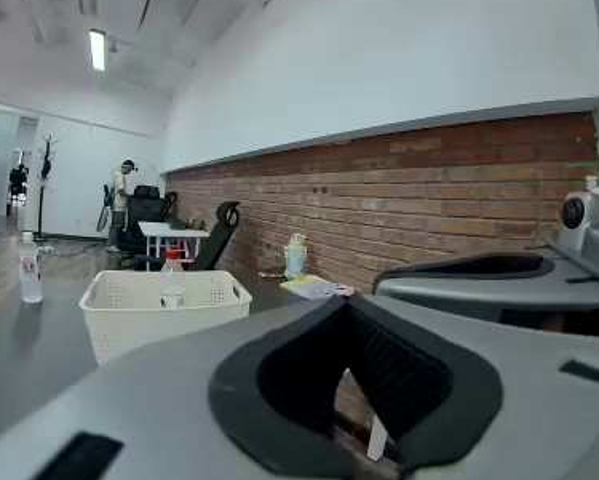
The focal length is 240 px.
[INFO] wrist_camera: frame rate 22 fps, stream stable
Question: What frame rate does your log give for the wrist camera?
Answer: 22 fps

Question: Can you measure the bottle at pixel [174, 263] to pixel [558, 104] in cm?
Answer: 107.3 cm

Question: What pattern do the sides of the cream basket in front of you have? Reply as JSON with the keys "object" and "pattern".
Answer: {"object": "cream basket", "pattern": "small perforated holes"}

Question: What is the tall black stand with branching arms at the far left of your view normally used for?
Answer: Hanging coats

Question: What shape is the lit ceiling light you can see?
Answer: A long rectangle

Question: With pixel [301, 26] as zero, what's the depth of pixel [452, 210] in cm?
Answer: -38.9 cm

